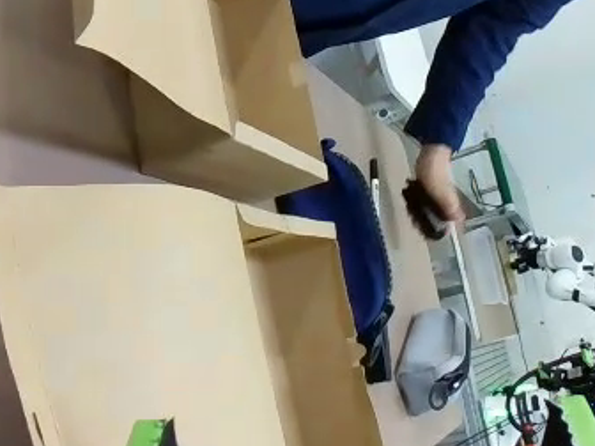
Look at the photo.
Looking at point (239, 407) and point (500, 299), what sits nearer the lens is point (239, 407).
Between point (239, 407) and point (500, 299), the distance is 2.400 m.
In camera coordinates, point (323, 206) has a depth of 0.734 m.
Point (505, 430) sits 2.519 m from the camera.
As the crow flies, point (128, 123) to point (78, 264) is 0.221 m.
